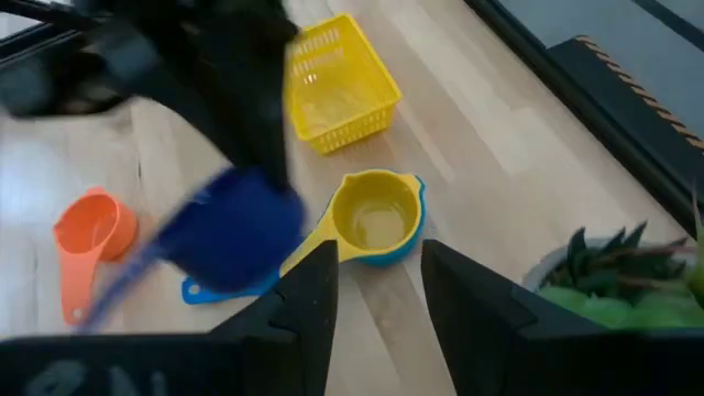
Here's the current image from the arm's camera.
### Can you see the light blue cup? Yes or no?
Yes

